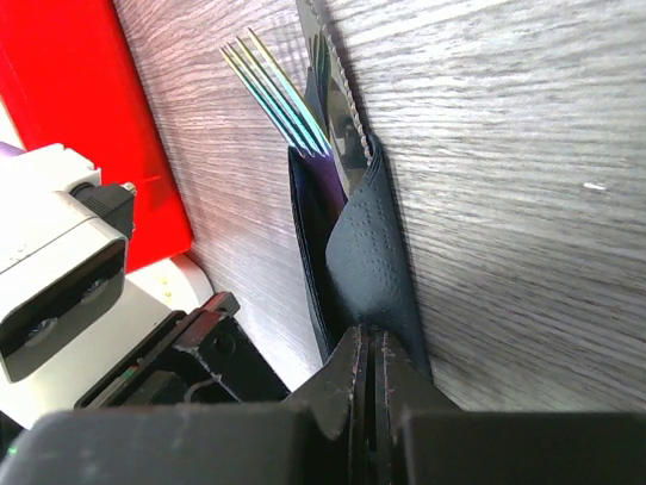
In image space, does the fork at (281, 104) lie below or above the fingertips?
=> above
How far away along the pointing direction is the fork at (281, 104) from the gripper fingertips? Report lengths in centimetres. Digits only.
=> 7
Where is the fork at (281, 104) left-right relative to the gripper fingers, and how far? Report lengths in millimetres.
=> 33 left
